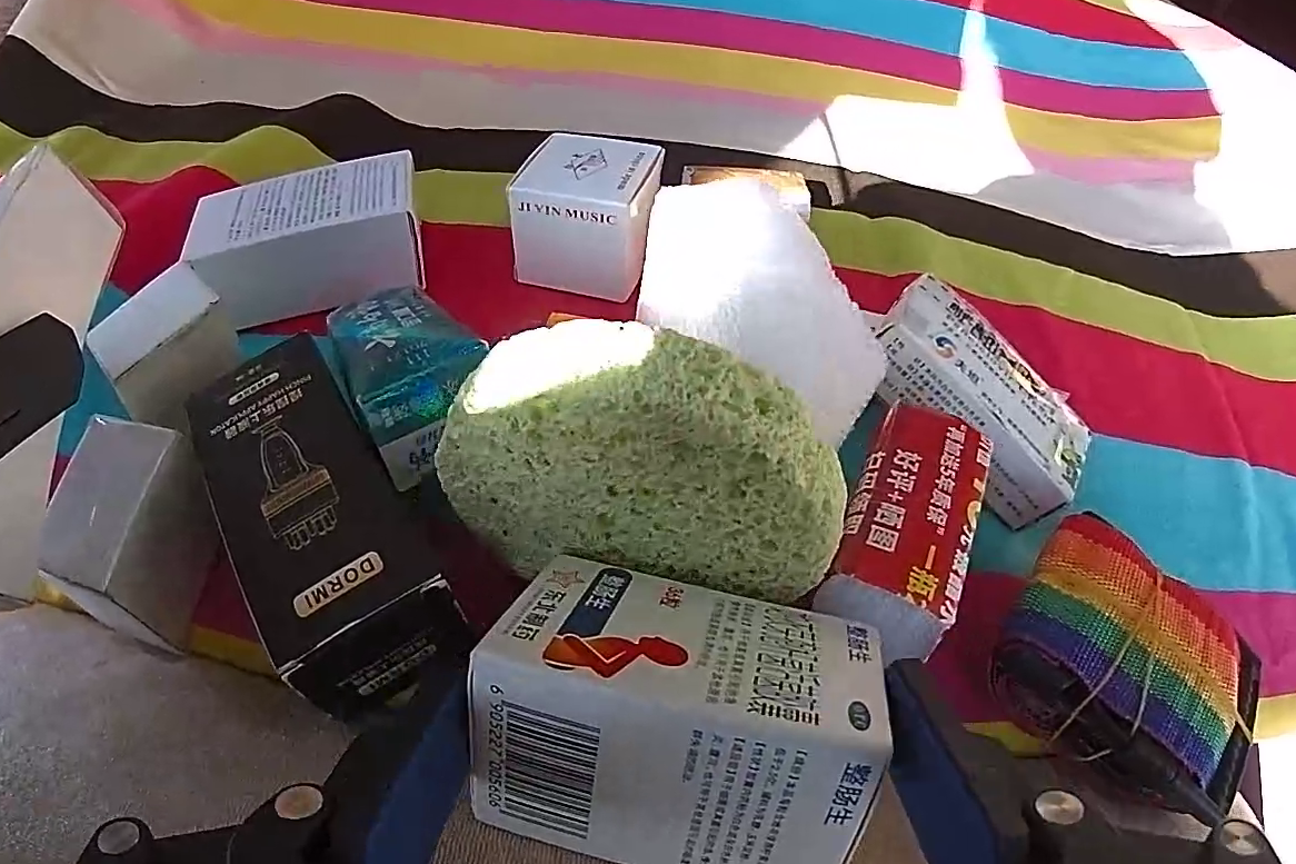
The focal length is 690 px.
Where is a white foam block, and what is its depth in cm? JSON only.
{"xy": [767, 294], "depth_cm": 12.6}
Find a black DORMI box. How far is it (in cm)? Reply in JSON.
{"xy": [309, 516], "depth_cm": 12.4}
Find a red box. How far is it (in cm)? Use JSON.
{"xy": [911, 516], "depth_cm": 13.6}
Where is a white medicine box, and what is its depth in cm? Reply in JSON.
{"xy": [676, 738], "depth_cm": 9.6}
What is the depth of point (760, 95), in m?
0.34
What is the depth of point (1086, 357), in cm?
24.2
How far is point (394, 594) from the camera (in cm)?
11.7
